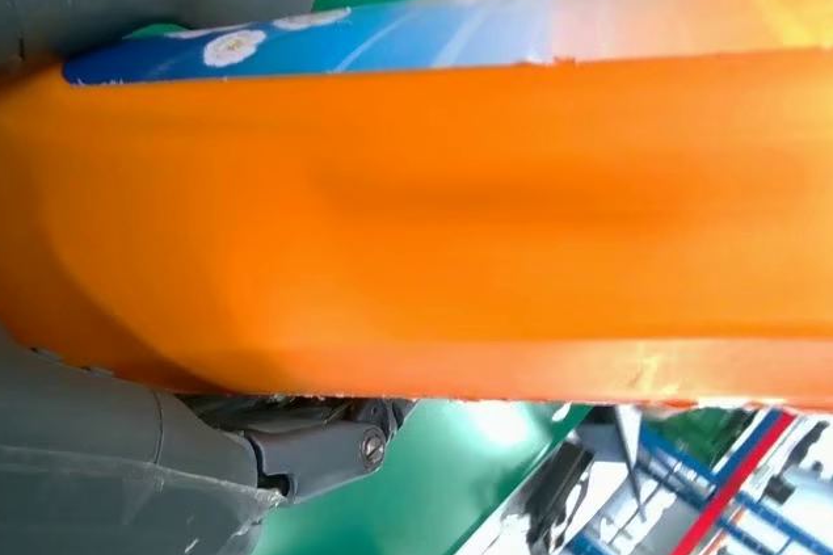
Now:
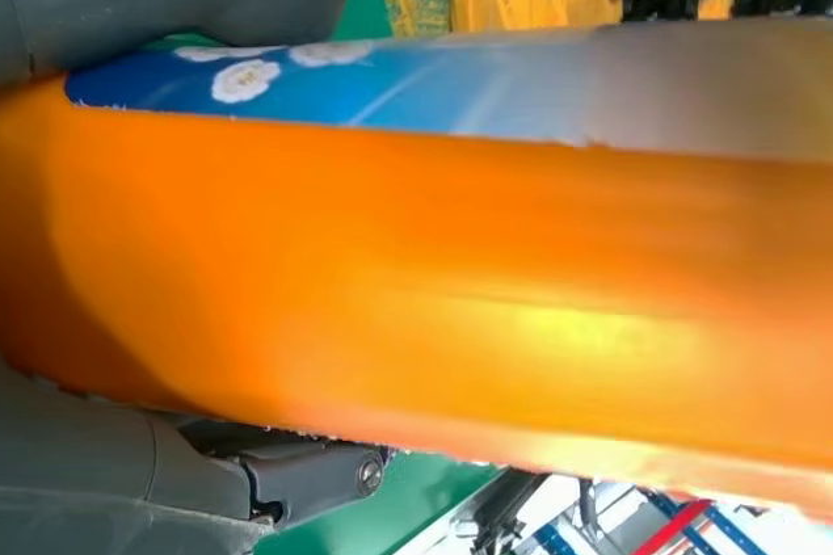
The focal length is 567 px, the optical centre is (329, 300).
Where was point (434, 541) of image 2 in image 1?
[489, 542]
